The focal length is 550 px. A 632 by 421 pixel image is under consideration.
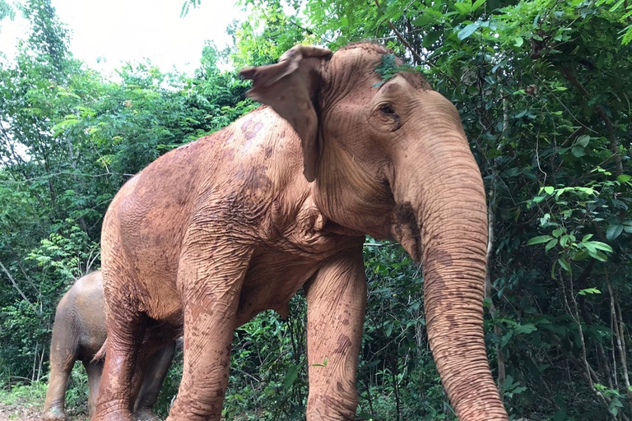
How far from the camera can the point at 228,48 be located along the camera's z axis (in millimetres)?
16859

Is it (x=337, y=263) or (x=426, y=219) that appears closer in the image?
(x=426, y=219)

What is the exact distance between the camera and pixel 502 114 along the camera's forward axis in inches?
132

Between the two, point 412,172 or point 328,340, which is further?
point 328,340

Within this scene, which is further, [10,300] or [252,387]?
[10,300]

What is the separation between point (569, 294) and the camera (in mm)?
3688

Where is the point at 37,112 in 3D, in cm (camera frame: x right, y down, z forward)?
(-558, -197, 1109)

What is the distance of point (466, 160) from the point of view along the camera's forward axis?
226 centimetres

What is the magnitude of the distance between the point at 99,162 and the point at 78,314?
541 cm

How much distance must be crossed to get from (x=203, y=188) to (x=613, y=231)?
7.31ft

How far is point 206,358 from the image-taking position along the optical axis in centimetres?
292

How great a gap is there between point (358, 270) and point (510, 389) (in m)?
1.07

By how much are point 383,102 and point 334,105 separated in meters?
0.30

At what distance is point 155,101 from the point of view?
10641 millimetres

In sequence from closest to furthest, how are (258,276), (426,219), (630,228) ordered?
1. (426,219)
2. (630,228)
3. (258,276)

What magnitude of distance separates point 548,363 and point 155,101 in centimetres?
887

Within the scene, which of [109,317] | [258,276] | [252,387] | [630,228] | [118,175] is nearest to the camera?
[630,228]

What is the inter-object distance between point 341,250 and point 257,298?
62 centimetres

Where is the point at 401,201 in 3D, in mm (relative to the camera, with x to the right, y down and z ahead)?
(373, -37, 2396)

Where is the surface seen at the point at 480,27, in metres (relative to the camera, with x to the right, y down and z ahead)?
(0.86, -0.96, 2.91)

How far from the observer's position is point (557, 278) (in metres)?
3.73

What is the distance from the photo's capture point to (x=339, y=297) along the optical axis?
3.19 metres

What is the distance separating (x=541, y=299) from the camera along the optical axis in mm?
3988
